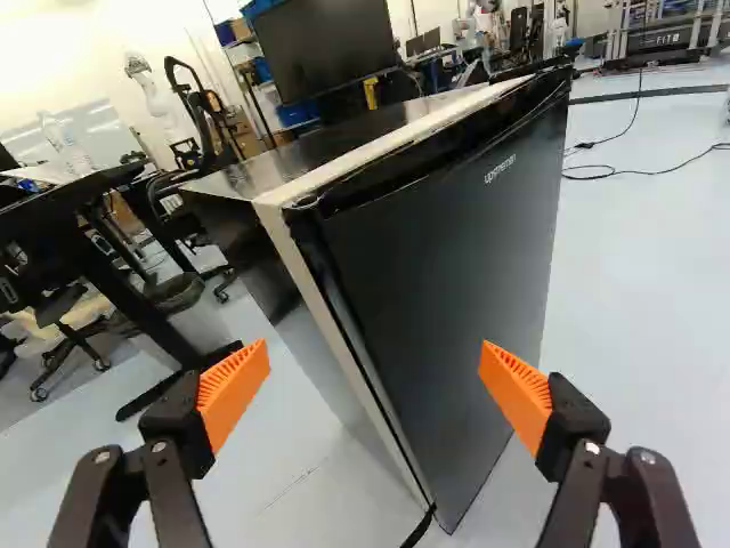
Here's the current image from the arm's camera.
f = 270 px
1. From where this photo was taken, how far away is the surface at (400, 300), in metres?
Approximately 0.245 metres.
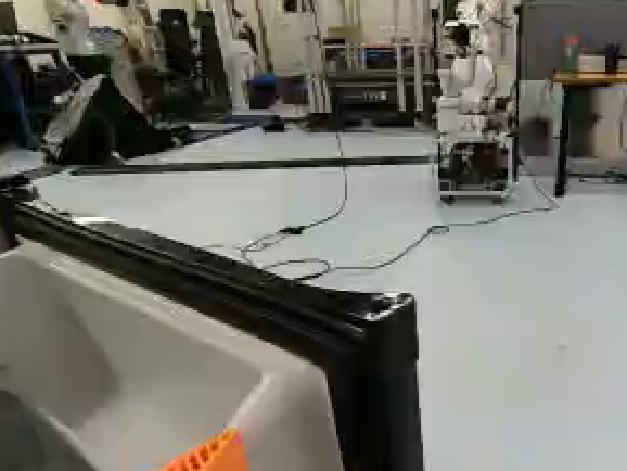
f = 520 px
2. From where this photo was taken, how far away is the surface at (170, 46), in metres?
Approximately 8.876 metres.
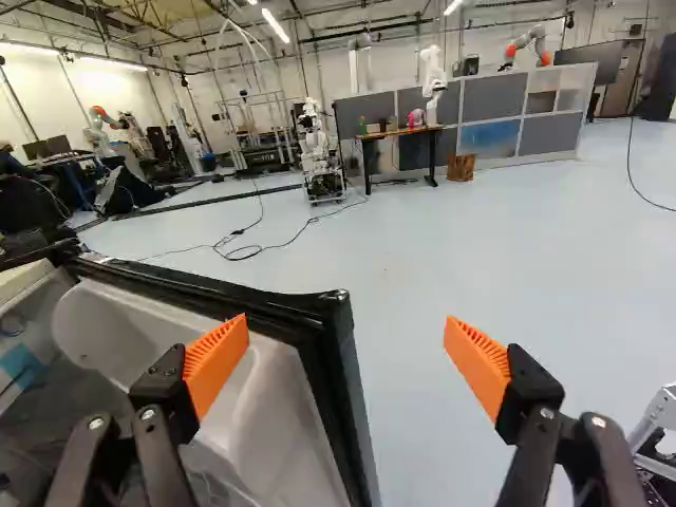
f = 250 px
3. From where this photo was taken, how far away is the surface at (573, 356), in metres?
Approximately 1.012 metres.
